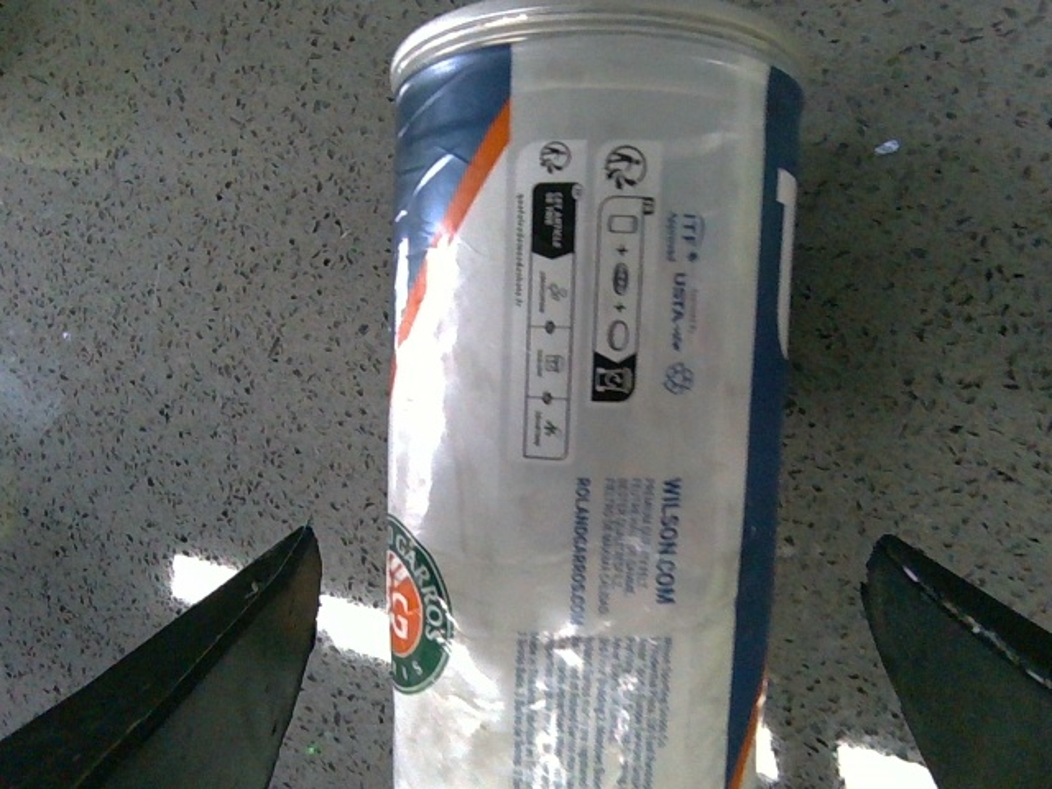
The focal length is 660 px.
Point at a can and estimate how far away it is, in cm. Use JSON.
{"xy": [597, 156], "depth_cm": 8.8}
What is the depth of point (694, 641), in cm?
9.9
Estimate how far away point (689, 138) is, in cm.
8.9
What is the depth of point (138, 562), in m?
0.22
